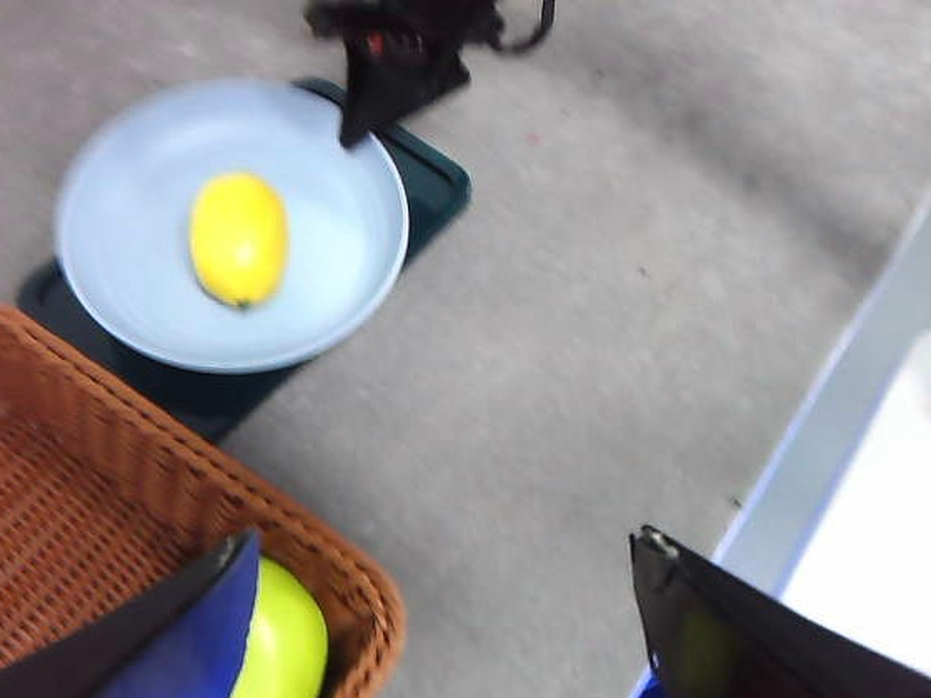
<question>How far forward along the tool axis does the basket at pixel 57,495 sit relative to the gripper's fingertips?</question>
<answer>25.8 centimeters</answer>
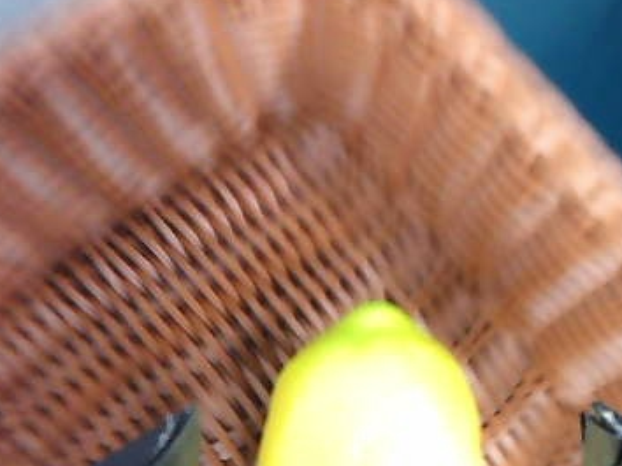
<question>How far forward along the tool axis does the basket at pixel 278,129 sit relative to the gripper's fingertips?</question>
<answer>15.4 centimeters</answer>
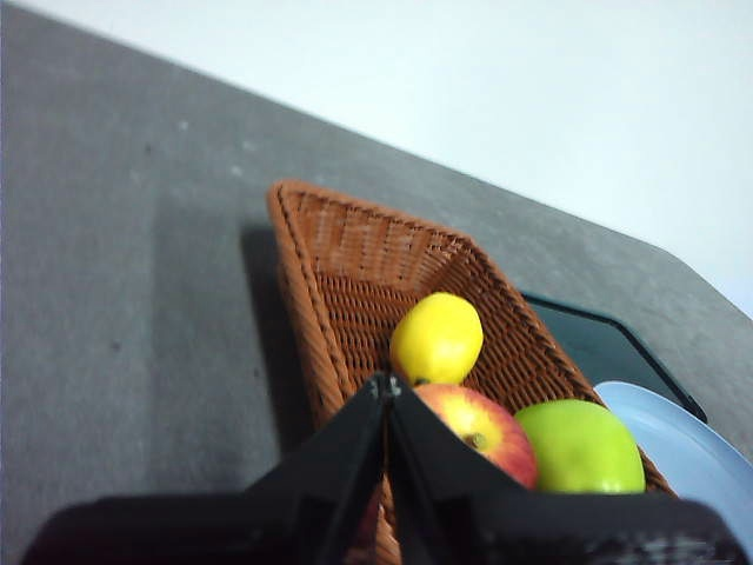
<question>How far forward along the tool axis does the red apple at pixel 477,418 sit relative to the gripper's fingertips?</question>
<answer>9.8 centimeters</answer>
